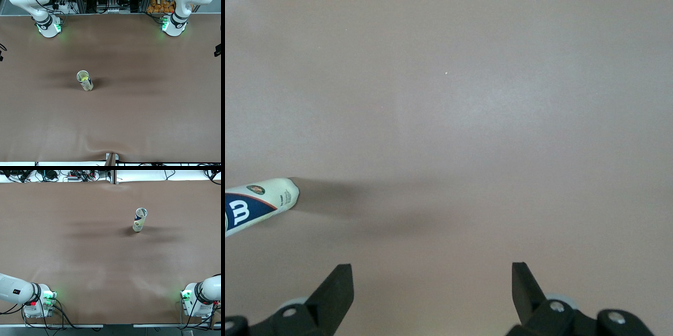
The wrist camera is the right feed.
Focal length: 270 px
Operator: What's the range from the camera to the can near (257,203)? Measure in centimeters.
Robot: 46.1
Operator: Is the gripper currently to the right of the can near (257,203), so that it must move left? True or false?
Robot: true
